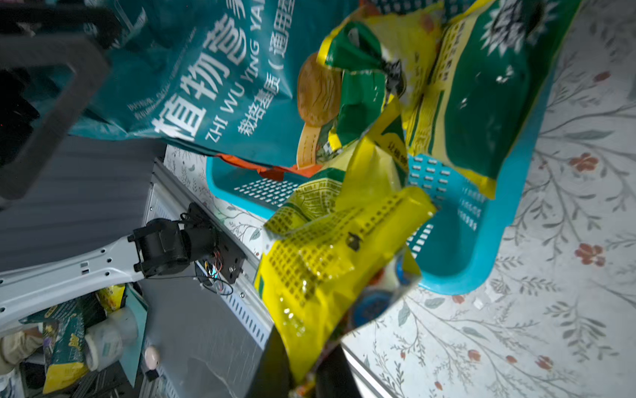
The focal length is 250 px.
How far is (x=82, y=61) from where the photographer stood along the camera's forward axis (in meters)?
0.10

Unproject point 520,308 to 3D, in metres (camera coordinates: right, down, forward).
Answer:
(0.200, 0.100, 0.265)

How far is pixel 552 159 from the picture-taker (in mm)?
243

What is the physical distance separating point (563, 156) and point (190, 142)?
32.6 centimetres

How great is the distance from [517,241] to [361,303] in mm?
265

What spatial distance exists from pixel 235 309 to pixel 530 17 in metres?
0.55

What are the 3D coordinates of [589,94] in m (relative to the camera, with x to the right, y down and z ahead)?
(0.237, -0.086, 0.227)

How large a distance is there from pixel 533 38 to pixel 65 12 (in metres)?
0.28

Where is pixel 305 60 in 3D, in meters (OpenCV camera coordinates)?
(-0.009, -0.091, 0.171)

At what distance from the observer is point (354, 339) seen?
1.205 feet

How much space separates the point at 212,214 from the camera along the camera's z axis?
21.02 inches

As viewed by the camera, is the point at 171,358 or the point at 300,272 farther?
the point at 171,358

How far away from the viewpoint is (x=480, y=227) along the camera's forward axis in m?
0.19

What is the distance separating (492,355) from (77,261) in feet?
1.81

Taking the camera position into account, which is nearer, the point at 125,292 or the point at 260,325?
the point at 260,325

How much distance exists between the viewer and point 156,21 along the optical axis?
0.18 meters

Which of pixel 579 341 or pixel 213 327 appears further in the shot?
pixel 213 327

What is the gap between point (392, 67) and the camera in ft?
0.56

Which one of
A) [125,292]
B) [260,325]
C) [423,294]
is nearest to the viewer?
[423,294]

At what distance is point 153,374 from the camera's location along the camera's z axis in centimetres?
71.0

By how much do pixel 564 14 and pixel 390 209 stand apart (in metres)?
0.16

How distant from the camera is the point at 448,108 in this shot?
0.599 feet

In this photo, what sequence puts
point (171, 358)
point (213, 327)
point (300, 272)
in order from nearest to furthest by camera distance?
point (300, 272) < point (213, 327) < point (171, 358)
